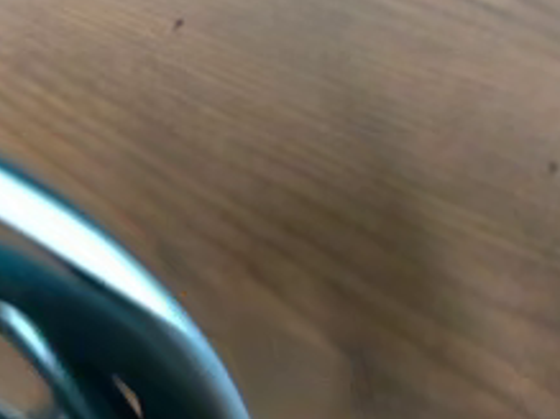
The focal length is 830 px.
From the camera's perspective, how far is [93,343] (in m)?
0.084

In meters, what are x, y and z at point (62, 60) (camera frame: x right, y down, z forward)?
(-0.123, -0.084, 0.463)

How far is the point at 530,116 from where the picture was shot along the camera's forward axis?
0.405 meters

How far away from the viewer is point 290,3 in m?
0.468

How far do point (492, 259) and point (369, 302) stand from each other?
5.5cm

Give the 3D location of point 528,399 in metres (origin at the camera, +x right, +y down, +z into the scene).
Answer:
(0.093, 0.073, 0.324)

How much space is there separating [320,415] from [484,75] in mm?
192

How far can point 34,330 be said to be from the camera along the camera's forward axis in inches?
3.25

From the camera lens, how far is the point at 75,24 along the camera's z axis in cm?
47.8

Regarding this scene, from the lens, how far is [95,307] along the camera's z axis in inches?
3.31

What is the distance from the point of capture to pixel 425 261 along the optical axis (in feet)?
1.193

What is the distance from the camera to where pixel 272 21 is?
46.1cm

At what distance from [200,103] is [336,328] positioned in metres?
0.148

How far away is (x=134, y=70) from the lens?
17.78 inches

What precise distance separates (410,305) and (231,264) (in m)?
0.080

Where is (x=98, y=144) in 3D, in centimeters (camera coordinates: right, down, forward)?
(-9.4, -3.3, 42.3)

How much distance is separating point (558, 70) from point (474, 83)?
0.129ft

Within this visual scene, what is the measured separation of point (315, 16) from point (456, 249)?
6.41 inches
